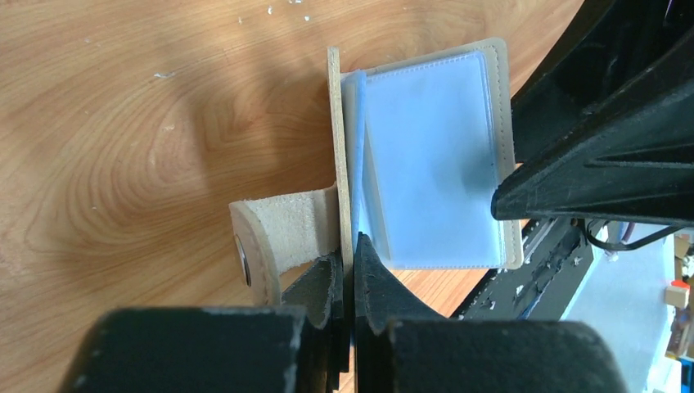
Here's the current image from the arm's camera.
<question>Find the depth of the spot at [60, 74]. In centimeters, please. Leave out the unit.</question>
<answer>11</answer>
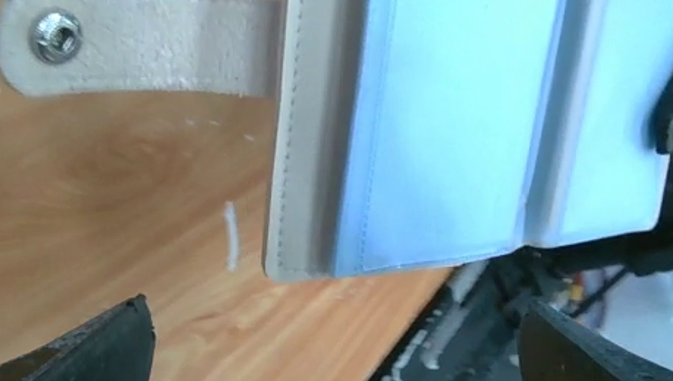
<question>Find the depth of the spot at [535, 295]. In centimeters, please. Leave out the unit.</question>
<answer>50</answer>
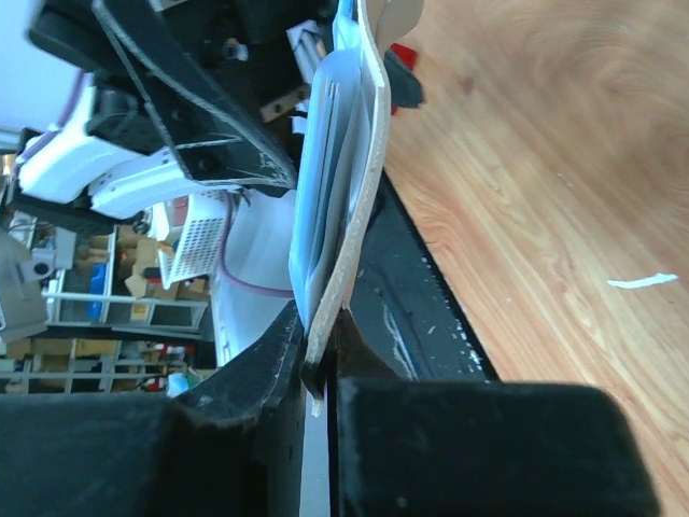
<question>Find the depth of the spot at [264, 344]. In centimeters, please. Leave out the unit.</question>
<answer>10</answer>
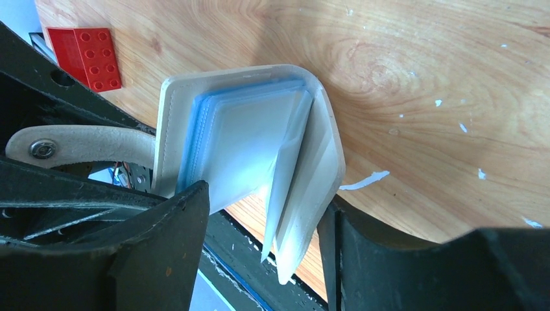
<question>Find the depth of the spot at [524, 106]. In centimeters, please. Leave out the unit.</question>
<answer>10</answer>
